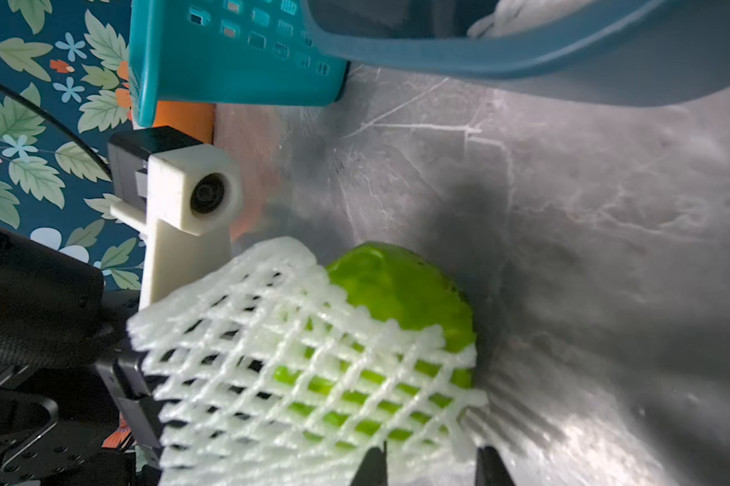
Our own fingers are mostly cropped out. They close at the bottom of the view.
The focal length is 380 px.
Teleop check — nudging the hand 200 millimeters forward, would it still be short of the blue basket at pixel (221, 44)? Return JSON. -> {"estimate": false}
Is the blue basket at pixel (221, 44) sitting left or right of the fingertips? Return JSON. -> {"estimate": "left"}
